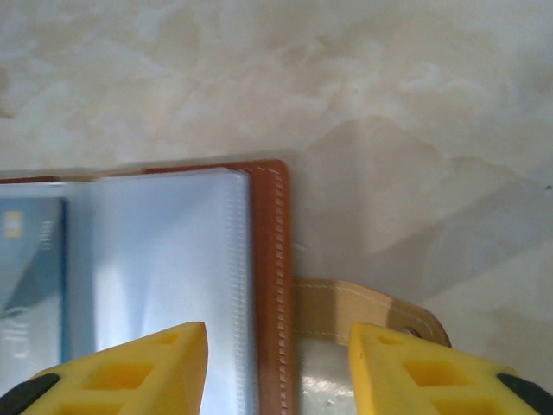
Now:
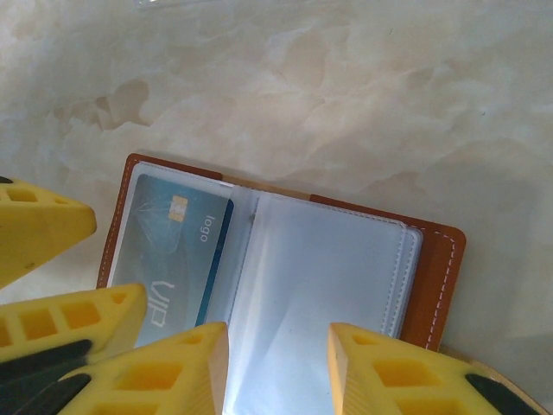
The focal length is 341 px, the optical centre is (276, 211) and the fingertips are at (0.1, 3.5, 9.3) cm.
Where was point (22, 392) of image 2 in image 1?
out of view
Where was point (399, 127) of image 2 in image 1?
[277, 109]
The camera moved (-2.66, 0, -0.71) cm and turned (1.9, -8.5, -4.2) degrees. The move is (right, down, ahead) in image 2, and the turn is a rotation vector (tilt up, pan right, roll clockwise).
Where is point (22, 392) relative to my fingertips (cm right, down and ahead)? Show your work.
Match in image 1: out of view, so can't triangulate
Depth ≈ 8.2 cm
Right of the camera = (x − centre x) × depth ÷ focal length = (22 − 276) × 8.2 ÷ 341 = -6.1 cm
Down from the camera = (y − centre y) × depth ÷ focal length = (392 − 211) × 8.2 ÷ 341 = 4.4 cm
From the fingertips = (right, down, depth) − fingertips = (-6.1, 4.4, 8.2) − (0.1, 3.5, 9.3) = (-6.2, 0.9, -1.1) cm
Would the fingertips close on that exact spot? no
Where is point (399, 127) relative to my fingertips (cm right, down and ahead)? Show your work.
Match in image 1: (277, 109)
Lens distortion: small
With the camera's turn undone = (277, 109) rotated by (-1.9, 8.5, 4.2) degrees = (335, 122)
Parallax in x = 335 − 399 = -64 px
Pixels from centre = 335 − 276 = 59 px
Depth = (focal length × move right − pixels from centre × move ahead) ÷ parallax = (341 × (-2.66) − 59 × (-0.71)) ÷ (-64) = (-907.06 − (-41.89)) ÷ (-64) = -865.17 ÷ (-64) = 13.5 cm
Right of the camera = (x − centre x) × depth ÷ focal length = (399 − 276) × 13.5 ÷ 341 = 4.9 cm
Down from the camera = (y − centre y) × depth ÷ focal length = (127 − 211) × 13.5 ÷ 341 = -3.3 cm
From the fingertips = (right, down, depth) − fingertips = (4.9, -3.3, 13.5) − (0.1, 3.5, 9.3) = (4.8, -6.8, 4.2) cm
Would the fingertips close on that exact spot? no
